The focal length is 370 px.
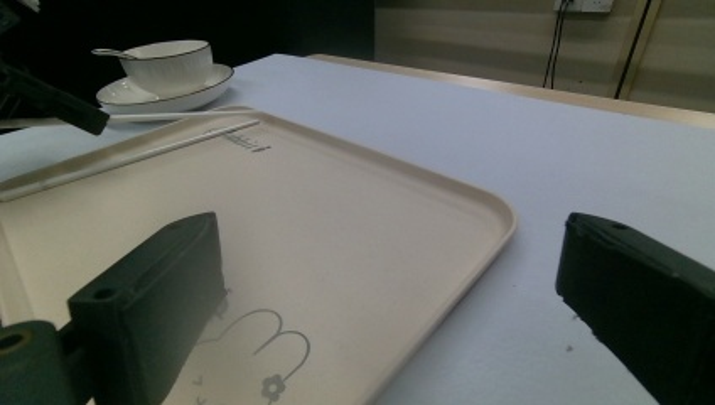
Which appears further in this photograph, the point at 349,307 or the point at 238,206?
the point at 238,206

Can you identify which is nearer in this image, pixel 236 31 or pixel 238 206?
pixel 238 206

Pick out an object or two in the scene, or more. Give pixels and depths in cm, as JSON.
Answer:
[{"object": "held chopstick", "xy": [184, 115], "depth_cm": 46.1}, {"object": "tray", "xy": [380, 194], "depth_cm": 28.8}, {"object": "bowl", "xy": [169, 59], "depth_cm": 44.5}]

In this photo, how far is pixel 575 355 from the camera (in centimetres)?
17.2

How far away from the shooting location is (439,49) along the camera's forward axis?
5.629 feet

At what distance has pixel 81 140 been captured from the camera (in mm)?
426

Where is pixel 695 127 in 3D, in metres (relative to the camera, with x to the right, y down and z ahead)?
(0.328, -0.072, 0.353)

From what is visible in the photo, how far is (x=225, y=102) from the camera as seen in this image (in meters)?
0.50

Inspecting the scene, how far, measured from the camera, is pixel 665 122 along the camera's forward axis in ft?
1.20

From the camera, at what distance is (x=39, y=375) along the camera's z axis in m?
0.04

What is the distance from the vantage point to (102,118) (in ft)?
1.08

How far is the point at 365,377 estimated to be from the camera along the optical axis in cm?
16.9

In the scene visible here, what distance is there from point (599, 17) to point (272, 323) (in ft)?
5.17

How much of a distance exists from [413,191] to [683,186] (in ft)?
0.67

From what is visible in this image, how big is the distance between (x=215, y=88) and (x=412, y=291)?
397 mm

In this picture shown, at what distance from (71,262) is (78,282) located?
0.086 feet

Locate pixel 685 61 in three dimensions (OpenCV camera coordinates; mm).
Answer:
(1074, -459, 1192)

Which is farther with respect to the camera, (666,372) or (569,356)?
(569,356)
